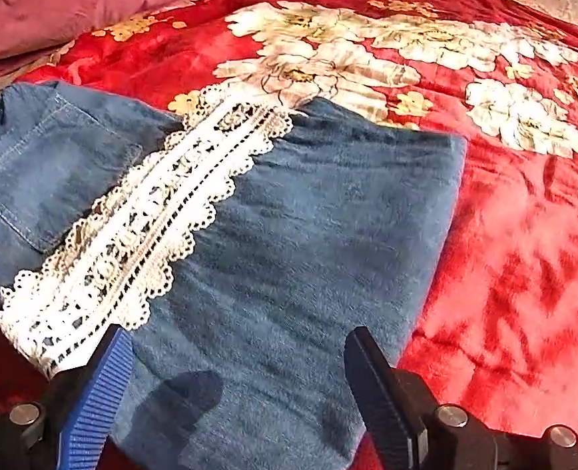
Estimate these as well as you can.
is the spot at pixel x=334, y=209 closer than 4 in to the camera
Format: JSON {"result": false}
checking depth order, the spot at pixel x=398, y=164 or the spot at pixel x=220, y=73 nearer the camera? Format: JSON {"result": "spot at pixel x=398, y=164"}
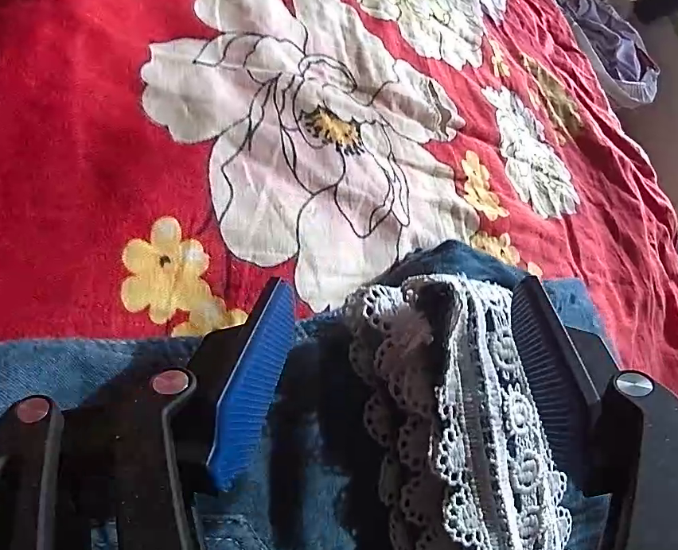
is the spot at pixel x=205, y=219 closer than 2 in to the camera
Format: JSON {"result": false}
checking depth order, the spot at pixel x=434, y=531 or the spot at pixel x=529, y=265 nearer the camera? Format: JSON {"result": "spot at pixel x=434, y=531"}
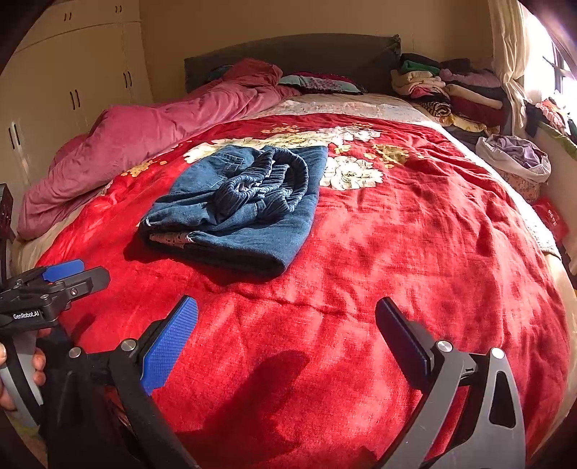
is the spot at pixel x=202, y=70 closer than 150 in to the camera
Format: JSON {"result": true}
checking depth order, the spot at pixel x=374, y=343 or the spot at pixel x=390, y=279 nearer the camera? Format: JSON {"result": "spot at pixel x=374, y=343"}
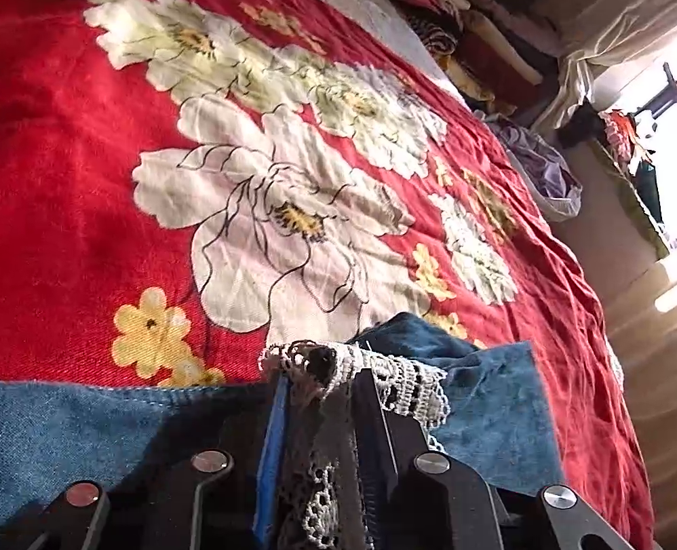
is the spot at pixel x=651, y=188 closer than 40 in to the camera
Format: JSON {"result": false}
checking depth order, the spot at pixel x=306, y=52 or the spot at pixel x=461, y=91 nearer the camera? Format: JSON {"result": "spot at pixel x=306, y=52"}
